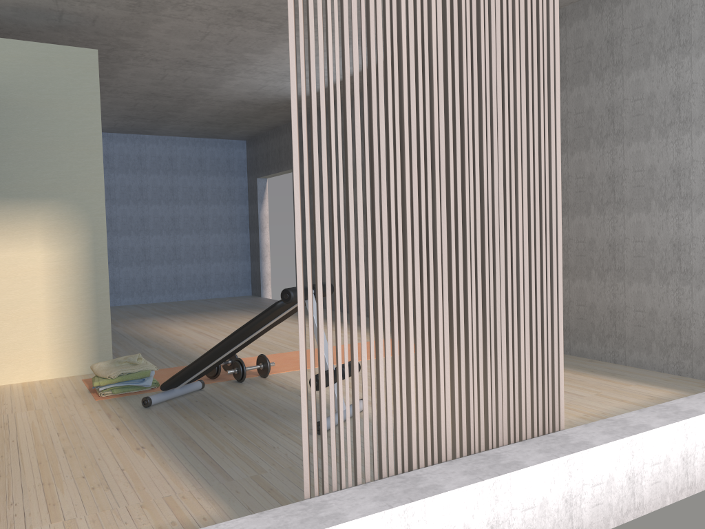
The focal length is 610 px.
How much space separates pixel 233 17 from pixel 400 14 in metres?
3.32

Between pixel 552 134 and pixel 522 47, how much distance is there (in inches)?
13.1

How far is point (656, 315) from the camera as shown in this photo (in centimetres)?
427

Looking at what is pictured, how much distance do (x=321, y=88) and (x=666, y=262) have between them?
333 cm

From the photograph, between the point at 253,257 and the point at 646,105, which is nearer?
the point at 646,105

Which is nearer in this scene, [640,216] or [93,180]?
[640,216]

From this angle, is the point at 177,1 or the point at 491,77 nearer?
the point at 491,77

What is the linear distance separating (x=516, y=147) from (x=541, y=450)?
3.48ft

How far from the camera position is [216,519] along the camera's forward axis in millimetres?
2215

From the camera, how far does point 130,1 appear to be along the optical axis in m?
4.44

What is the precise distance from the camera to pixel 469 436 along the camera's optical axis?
2.10m

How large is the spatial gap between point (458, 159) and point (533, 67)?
0.50 m

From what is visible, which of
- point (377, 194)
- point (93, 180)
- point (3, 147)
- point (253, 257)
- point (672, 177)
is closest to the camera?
point (377, 194)

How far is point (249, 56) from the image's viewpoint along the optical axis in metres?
5.86

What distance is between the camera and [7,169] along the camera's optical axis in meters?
4.45

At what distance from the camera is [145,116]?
336 inches

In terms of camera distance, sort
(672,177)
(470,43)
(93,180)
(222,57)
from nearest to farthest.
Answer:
1. (470,43)
2. (672,177)
3. (93,180)
4. (222,57)

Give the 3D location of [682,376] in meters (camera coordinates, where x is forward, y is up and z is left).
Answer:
(4.13, -0.76, -2.23)

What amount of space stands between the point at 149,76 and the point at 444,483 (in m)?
5.85

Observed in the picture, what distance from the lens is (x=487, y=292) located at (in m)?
2.12

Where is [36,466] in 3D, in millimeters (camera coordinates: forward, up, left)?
(2800, -927, 1447)

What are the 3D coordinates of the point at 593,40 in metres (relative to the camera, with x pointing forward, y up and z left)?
(4.60, 1.69, -1.81)

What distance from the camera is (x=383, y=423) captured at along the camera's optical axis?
6.27 feet
